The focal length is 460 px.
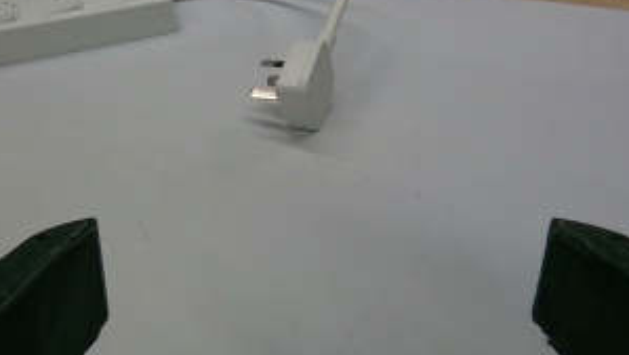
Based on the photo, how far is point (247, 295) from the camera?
0.536ft

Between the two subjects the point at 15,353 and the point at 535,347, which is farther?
the point at 535,347

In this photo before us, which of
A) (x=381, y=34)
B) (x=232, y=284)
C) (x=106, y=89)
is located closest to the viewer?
(x=232, y=284)

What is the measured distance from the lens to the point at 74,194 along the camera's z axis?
207mm

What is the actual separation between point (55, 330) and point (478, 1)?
14.21 inches

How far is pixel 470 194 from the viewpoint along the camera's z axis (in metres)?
0.201

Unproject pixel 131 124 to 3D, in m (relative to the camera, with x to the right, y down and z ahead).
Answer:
(-0.102, -0.029, 0.249)

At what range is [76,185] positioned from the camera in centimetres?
21.1

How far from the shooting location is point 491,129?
235 mm

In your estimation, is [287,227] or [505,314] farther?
[287,227]

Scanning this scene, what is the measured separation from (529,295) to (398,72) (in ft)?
0.518

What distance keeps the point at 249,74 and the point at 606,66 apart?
8.12 inches

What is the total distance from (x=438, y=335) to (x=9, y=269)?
12.8 centimetres

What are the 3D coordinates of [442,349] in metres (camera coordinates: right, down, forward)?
(0.041, 0.055, 0.147)

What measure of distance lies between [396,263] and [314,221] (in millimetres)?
38

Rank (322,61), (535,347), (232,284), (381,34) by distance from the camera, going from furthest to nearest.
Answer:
1. (381,34)
2. (322,61)
3. (232,284)
4. (535,347)

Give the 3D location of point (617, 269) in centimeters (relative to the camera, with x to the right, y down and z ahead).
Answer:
(4.8, 1.5, 7.6)

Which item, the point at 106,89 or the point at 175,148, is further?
the point at 106,89

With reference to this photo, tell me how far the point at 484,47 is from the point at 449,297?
19.4 centimetres

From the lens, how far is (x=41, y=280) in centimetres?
6.7

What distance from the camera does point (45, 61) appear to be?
30.9cm

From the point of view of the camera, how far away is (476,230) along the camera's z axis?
0.186 meters

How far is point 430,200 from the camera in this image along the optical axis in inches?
7.81
